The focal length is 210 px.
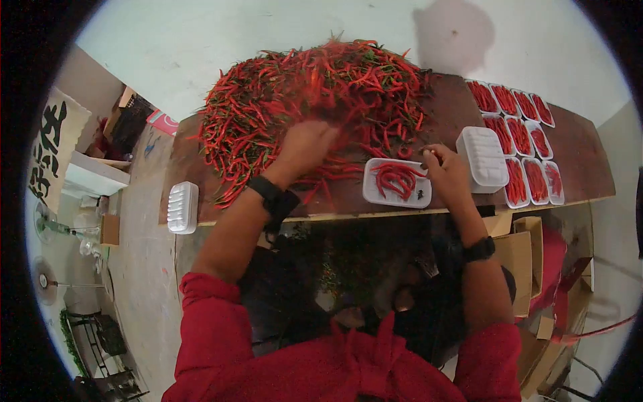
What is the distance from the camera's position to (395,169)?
1.285 ft

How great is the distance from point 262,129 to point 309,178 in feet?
0.584

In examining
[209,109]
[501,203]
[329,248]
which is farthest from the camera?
[329,248]

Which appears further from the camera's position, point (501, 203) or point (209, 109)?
point (209, 109)

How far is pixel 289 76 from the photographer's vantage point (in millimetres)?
384

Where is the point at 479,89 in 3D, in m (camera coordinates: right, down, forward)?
(0.421, -0.372, 0.426)

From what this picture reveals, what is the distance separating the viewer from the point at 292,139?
1.010 ft

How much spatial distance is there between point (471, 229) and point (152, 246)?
1.399 meters

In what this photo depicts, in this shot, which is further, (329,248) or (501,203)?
(329,248)

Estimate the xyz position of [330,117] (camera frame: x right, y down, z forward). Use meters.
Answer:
(-0.019, -0.195, 0.389)

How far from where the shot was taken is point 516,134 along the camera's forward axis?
0.388m

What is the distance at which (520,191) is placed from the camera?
1.222 ft

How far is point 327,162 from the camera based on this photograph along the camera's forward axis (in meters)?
0.406

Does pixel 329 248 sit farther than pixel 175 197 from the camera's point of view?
Yes

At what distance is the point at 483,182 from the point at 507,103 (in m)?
0.389

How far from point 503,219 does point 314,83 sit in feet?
1.947

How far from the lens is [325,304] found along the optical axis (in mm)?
657

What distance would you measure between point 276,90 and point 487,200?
0.537 m

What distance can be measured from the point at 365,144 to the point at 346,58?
20.4 cm

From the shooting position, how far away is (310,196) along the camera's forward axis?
415mm

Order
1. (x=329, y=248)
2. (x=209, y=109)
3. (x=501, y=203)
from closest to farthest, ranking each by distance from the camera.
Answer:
(x=501, y=203) < (x=209, y=109) < (x=329, y=248)

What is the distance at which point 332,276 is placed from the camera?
66.5 centimetres

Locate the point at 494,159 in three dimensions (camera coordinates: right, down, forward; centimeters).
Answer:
(30.7, -10.7, 31.3)
